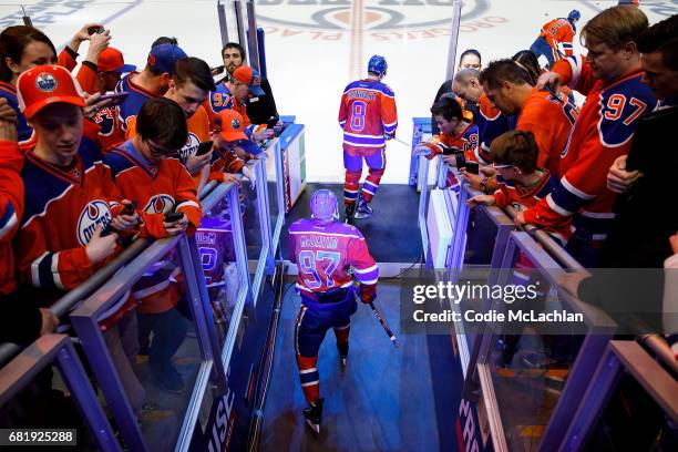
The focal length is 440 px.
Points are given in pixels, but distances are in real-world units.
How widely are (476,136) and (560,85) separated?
103cm

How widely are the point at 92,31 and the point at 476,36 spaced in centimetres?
990

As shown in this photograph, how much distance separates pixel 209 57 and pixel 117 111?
758cm

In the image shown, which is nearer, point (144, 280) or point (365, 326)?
point (144, 280)

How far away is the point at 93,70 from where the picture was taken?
2.21 m

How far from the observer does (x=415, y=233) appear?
4.12m

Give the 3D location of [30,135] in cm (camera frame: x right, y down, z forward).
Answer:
(-125, -36, 177)

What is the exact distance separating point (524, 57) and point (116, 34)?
10.2 meters

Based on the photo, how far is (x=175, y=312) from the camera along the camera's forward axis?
1.73 metres

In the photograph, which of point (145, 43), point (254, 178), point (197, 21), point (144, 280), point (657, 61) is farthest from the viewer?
point (197, 21)

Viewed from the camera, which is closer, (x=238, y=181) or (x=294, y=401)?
(x=238, y=181)

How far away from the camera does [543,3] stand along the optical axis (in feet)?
43.6

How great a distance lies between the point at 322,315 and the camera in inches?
94.1

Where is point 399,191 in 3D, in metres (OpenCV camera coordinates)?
(0.67, -0.39, 4.90)

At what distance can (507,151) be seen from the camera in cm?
176

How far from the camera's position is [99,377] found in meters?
1.09

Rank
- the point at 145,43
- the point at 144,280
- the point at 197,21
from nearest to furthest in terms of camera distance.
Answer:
1. the point at 144,280
2. the point at 145,43
3. the point at 197,21

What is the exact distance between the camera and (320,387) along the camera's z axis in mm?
2770

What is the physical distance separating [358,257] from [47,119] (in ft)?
4.93

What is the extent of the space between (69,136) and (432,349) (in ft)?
7.75

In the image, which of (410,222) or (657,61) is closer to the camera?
(657,61)

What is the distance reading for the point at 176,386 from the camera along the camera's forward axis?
179 cm

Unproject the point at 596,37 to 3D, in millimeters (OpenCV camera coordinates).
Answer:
(884, -649, 1506)
